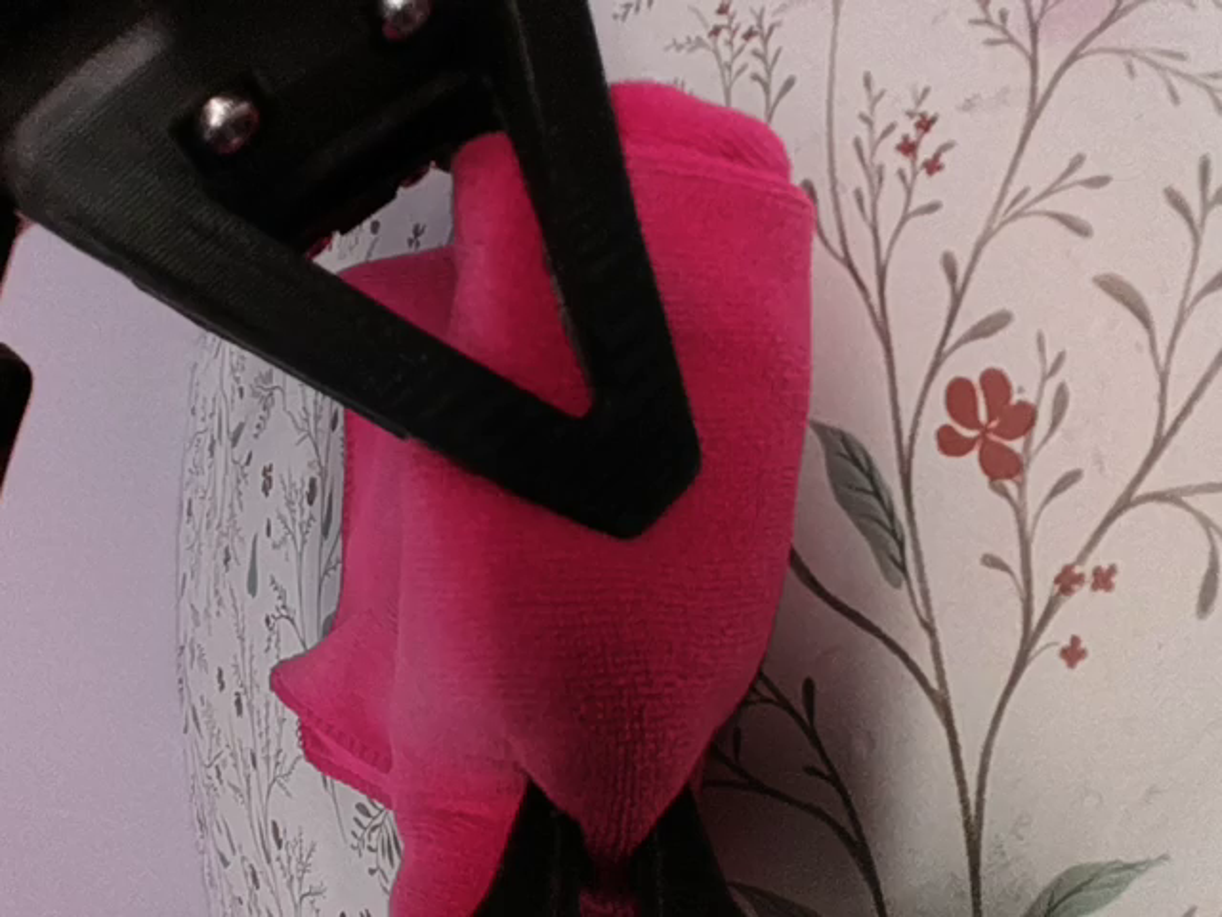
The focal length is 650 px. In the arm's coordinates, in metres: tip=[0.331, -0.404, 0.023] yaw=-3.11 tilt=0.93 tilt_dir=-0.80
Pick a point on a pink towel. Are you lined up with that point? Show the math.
Pink towel: at (510, 644)
Spot straight below the gripper: (608, 778)
Error right in the image ≈ 0.013 m (measured in the arm's xy plane; from this camera angle, the point appears left of the landing spot)
Error up in the image ≈ 0.026 m
Image right, in the arm's axes = (cos(yaw), sin(yaw)) = (cos(-3.11), sin(-3.11)) = (-1.000, -0.032)
Image up, in the arm's axes = (-sin(yaw), cos(yaw)) = (0.032, -1.000)
Move = error right × image right + error up × image up = 0.013 × (-1.000, -0.032) + 0.026 × (0.032, -1.000) = (-0.012, -0.026) m
New position = tip + move = (0.331, -0.404) + (-0.012, -0.026) = (0.319, -0.430) m
Distance to move = √((-0.012)² + (-0.026)²) = 0.029 m
Lined up (within 0.02 m)? 0.029 ≥ 0.02, so no
